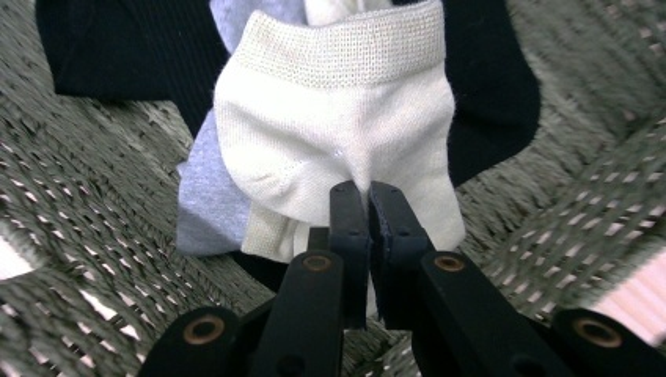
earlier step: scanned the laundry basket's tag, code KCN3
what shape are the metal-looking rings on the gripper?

they're round.

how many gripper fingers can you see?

two fingers

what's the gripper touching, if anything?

it's pinching a cream sock between its fingertips.

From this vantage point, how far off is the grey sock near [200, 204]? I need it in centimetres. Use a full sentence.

In this image, the depth of the grey sock near [200, 204] is roughly 16.2 cm.

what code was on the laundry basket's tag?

it was KCN3

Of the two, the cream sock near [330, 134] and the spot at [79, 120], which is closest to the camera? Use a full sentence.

Comparing how far the cream sock near [330, 134] and the spot at [79, 120] are from the camera, the nearer is the cream sock near [330, 134].

